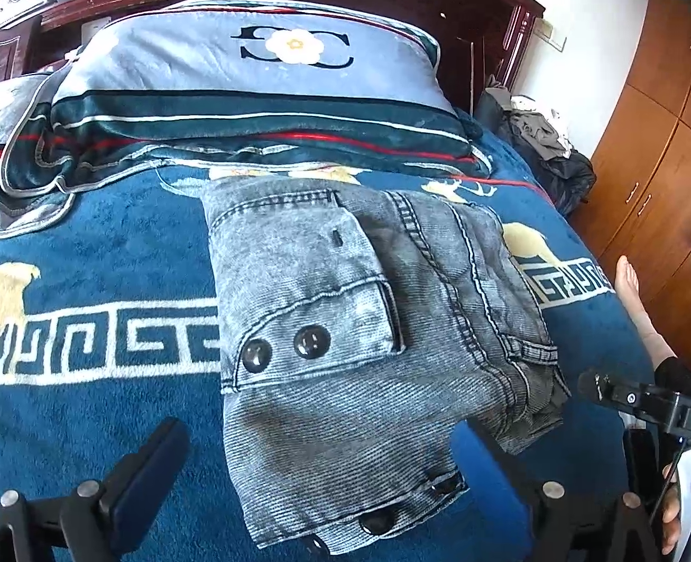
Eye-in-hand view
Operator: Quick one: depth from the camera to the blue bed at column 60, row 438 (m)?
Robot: 0.107
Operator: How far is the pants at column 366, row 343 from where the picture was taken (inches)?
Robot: 4.8
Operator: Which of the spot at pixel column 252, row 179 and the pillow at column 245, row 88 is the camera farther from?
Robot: pillow at column 245, row 88
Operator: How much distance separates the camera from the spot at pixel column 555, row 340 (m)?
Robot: 0.264
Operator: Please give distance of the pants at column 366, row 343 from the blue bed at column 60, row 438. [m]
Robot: 0.171
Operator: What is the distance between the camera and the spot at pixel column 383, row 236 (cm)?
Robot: 16.8
